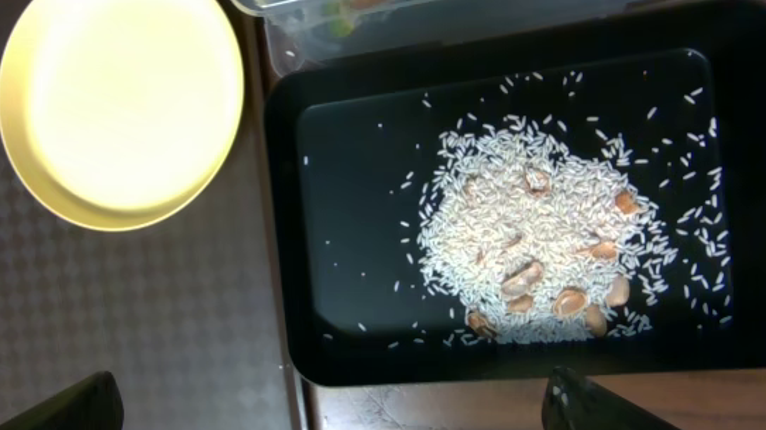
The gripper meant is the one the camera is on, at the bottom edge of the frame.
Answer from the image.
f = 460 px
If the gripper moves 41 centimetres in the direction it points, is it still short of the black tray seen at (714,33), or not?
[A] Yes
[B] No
[B]
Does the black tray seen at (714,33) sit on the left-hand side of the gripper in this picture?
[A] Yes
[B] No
[B]
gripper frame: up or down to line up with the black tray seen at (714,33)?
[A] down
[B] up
[B]
